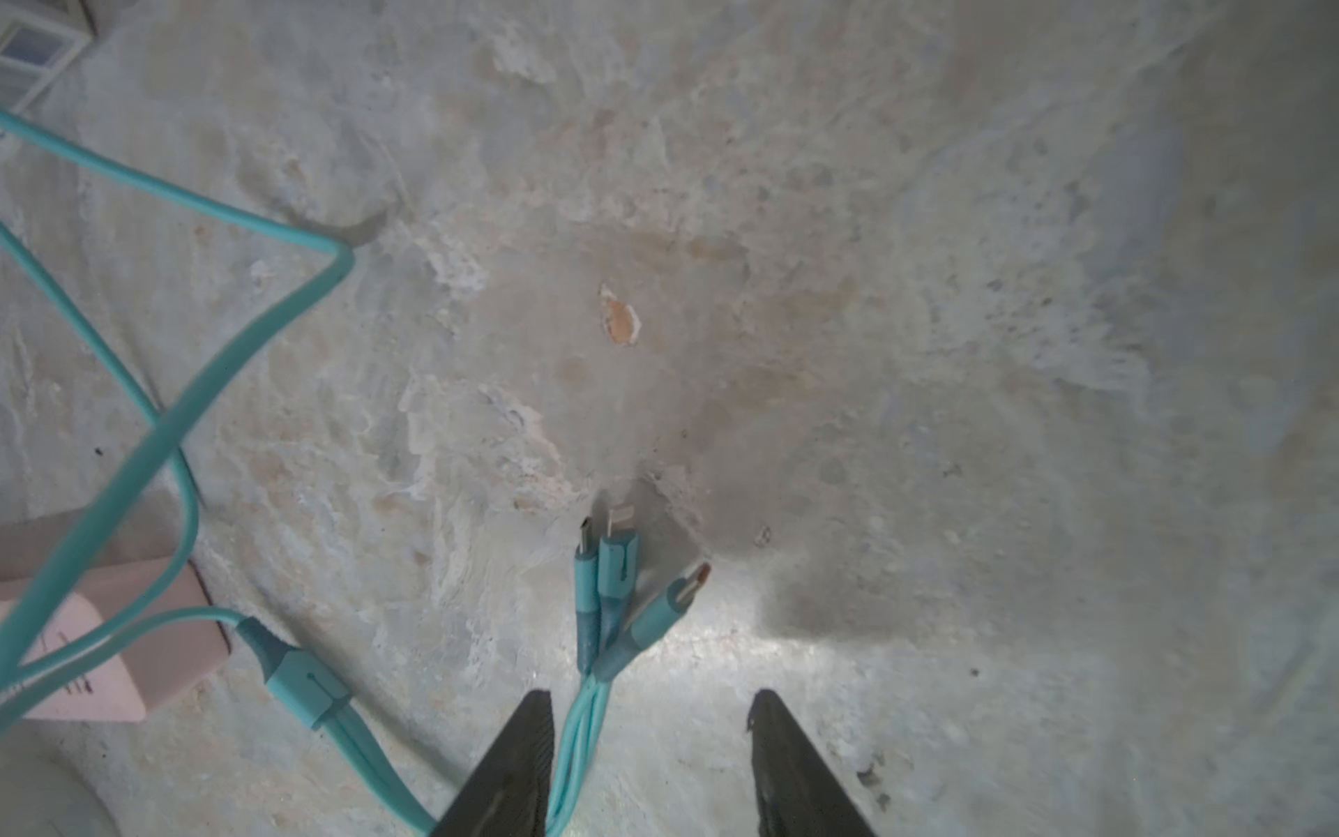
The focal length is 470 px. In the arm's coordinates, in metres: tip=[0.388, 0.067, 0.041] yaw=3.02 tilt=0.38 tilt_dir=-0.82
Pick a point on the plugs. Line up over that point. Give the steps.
Plugs: pixel (615, 572)
Spot straight below the gripper: (680, 639)
Gap right in the picture ≈ -0.014 m
Gap up in the picture ≈ 0.018 m
Picture right, in the arm's axes = (cos(yaw), sin(yaw)) = (cos(3.02), sin(3.02)) = (-0.993, 0.121)
Picture up, in the arm's axes = (-sin(yaw), cos(yaw)) = (-0.121, -0.993)
Move = gap right · picture right + gap up · picture up = -0.014 · (-0.993, 0.121) + 0.018 · (-0.121, -0.993) = (0.012, -0.020) m
Target = tip + move = (0.388, 0.067) + (0.012, -0.020) = (0.400, 0.047) m
Distance to move = √(0.012² + (-0.020)²) = 0.023 m
Lined up already (within 0.02 m)? 0.023 ≥ 0.02, so no
